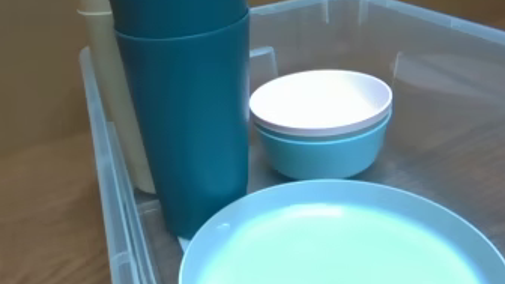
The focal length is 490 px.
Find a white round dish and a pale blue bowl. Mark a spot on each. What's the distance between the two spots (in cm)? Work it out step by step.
White round dish: pixel (326, 101), depth ≈ 41.4 cm
Pale blue bowl: pixel (304, 158), depth ≈ 39.2 cm
Offset across the image ≈ 5.4 cm
Depth offset = 41.4 − 39.2 = 2.2 cm
Straight-line distance = √(offset across the image² + depth offset²) = √(5.4² + 2.2²) = 5.8 cm
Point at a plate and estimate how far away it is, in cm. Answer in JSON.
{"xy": [323, 262], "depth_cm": 32.4}
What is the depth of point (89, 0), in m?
0.358
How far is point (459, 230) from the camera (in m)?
0.310
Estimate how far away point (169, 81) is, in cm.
30.1
